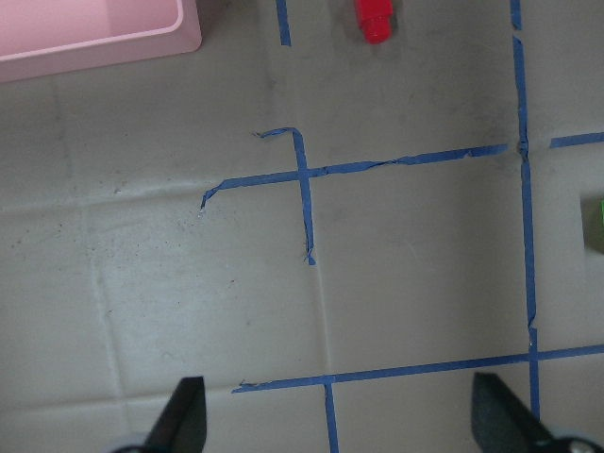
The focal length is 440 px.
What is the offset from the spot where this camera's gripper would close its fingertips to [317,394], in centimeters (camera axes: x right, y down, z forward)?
(0.4, 14.1, 36.0)

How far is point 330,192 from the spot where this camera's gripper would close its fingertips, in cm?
33.8

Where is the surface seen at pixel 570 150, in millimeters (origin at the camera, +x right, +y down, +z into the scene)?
(287, -82, 471)

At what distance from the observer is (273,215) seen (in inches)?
19.23

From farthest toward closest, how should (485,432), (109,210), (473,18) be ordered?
(109,210) > (473,18) > (485,432)

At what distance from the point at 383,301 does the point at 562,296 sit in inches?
7.97

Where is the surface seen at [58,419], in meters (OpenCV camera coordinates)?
(-0.299, 0.236, 0.533)

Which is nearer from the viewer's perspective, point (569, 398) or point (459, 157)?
point (459, 157)

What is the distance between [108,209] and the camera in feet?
1.613

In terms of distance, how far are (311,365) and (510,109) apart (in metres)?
0.360

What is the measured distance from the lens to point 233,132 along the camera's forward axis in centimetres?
47.6

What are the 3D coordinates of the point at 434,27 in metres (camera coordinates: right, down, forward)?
(0.135, -0.206, 0.455)

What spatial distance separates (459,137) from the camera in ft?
1.547

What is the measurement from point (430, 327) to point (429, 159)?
192 mm

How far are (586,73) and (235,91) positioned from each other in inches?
14.59

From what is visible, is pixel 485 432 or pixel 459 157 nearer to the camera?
pixel 485 432

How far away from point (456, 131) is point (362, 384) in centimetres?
30.6

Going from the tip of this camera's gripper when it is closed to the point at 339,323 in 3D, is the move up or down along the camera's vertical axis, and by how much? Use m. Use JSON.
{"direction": "down", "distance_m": 0.054}

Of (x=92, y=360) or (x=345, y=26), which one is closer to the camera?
(x=345, y=26)

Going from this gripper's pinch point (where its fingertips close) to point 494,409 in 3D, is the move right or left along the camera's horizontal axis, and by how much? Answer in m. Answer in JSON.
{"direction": "right", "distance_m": 0.044}

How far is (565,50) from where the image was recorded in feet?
1.494

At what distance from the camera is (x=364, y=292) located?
500mm

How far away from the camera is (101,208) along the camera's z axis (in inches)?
19.35

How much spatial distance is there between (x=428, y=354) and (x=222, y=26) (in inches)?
16.86

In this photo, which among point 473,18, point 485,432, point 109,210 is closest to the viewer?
point 485,432

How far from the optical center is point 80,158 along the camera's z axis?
1.586ft

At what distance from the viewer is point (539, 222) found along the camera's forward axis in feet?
1.585
